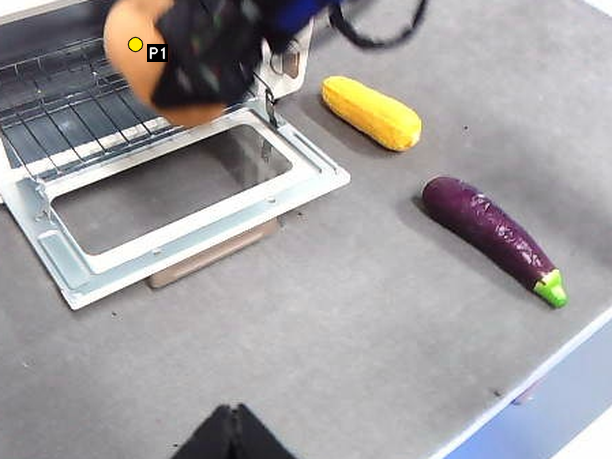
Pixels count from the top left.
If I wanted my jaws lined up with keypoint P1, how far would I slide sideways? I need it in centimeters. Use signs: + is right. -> -6.5
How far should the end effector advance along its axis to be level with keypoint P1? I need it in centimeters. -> 34.6
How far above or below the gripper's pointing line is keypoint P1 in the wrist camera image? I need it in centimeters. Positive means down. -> -8.6
